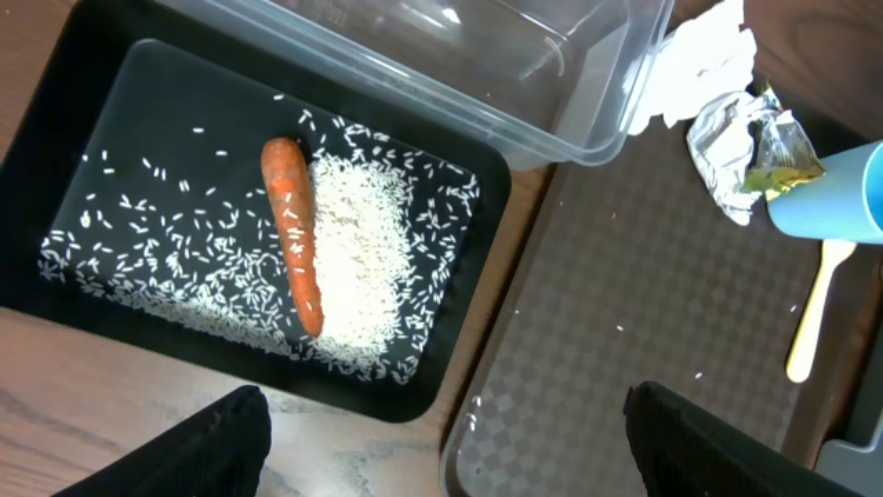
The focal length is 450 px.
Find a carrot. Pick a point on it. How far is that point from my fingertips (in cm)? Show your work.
Where the fingertips would meet: at (440, 408), depth: about 9.5 cm
Carrot: at (291, 236), depth: about 28.0 cm
Ahead = object depth - fingertip depth = 28.0 - 9.5 = 18.5 cm
Right of the fingertips: about -9.5 cm
Down from the fingertips: about -4.2 cm
Straight-line distance = sqrt(ahead^2 + right^2 + down^2) = sqrt(18.5^2 + (-9.5)^2 + (-4.2)^2) = 21.2 cm
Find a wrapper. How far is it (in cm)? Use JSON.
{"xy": [766, 152], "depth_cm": 33.5}
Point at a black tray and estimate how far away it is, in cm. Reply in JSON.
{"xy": [180, 112], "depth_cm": 28.8}
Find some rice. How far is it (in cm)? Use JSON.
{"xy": [367, 249], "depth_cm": 30.8}
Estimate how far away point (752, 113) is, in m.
0.324
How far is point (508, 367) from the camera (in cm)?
33.2
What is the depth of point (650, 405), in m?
0.086
